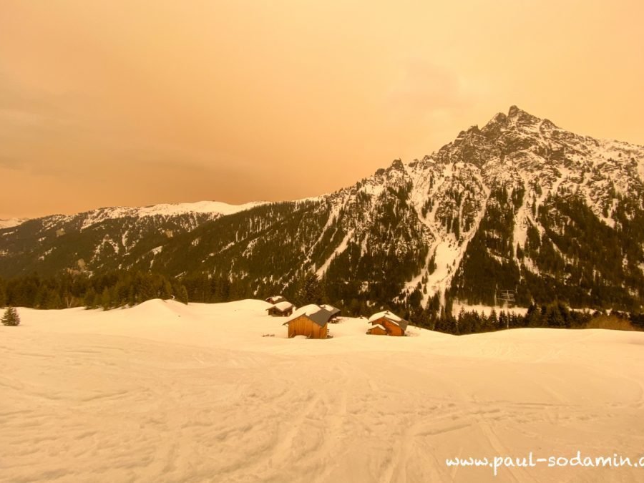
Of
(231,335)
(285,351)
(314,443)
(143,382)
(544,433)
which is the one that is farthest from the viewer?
(231,335)

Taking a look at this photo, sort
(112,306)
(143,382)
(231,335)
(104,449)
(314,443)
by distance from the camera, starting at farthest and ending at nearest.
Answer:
(112,306) → (231,335) → (143,382) → (314,443) → (104,449)

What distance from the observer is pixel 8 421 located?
6784mm

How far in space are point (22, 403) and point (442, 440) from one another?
10931 millimetres

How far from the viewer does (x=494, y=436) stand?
337 inches

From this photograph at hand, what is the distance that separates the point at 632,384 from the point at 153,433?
67.8ft

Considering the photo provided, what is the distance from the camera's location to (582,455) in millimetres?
7658

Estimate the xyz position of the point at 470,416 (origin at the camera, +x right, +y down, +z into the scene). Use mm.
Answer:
(4923, 5852, 9904)

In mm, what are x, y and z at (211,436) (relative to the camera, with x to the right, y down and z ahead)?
(-2633, 4699, 7225)

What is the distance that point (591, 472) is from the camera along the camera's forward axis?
6.88 meters

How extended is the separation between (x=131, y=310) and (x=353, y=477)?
63703mm

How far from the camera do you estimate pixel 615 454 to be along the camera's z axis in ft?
25.3

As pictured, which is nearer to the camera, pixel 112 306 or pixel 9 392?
pixel 9 392

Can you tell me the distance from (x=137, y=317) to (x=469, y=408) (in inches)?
2251

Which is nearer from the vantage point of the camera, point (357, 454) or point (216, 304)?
point (357, 454)

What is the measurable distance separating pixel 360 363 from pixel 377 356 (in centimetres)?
323

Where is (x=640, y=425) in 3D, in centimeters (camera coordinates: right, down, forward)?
(1026, 597, 956)

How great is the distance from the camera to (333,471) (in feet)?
20.5

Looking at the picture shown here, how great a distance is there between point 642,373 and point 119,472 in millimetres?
24872

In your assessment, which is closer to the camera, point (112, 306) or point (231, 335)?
point (231, 335)

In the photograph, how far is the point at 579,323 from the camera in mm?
71490

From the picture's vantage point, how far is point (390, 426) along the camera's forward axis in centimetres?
891

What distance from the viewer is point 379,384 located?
1326 cm
